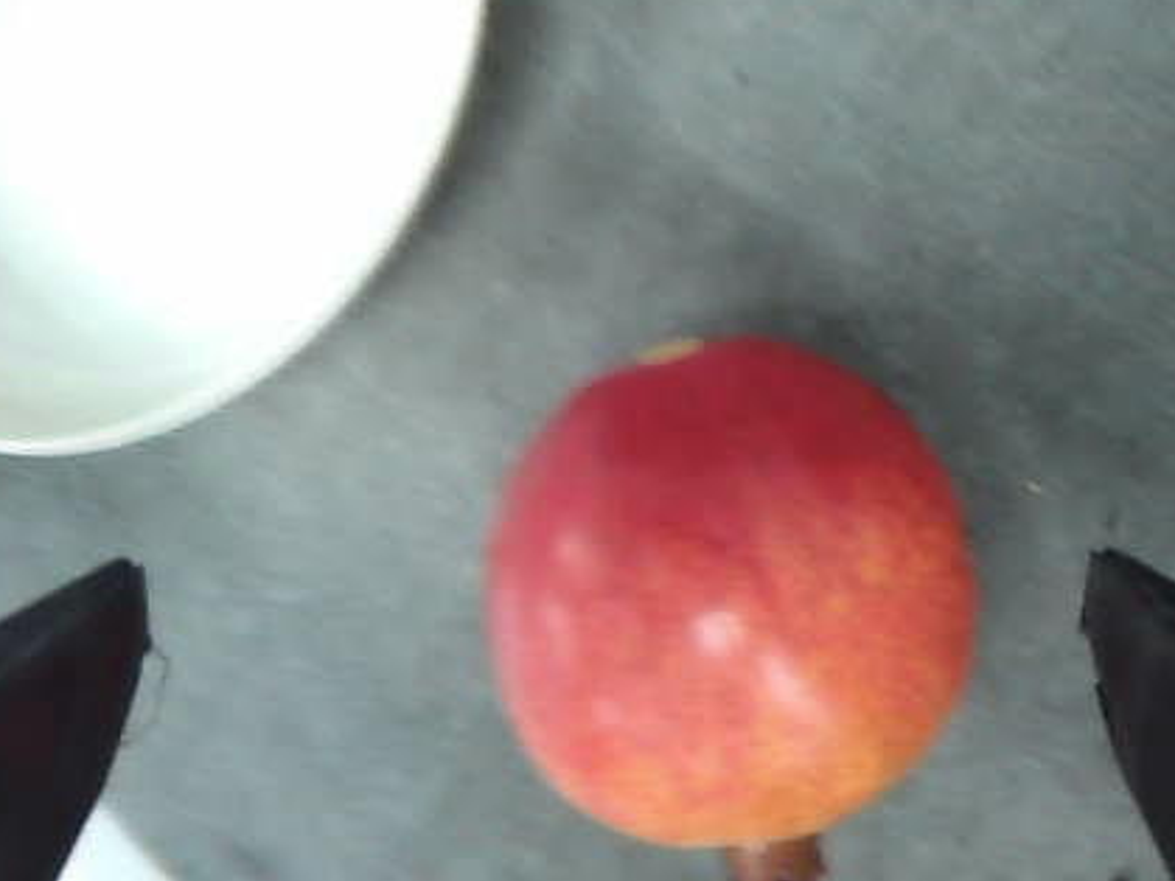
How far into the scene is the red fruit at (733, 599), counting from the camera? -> 6.9 inches
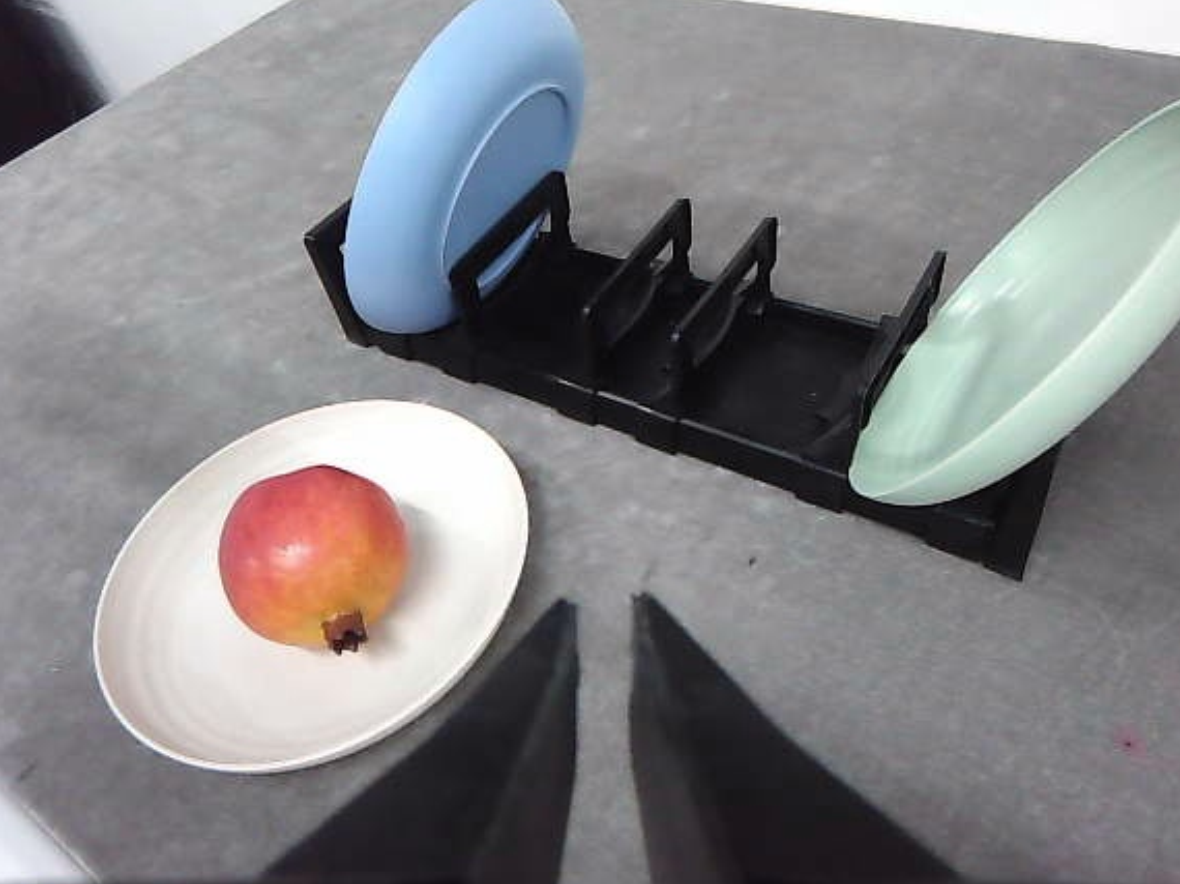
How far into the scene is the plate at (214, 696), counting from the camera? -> 16.2 inches
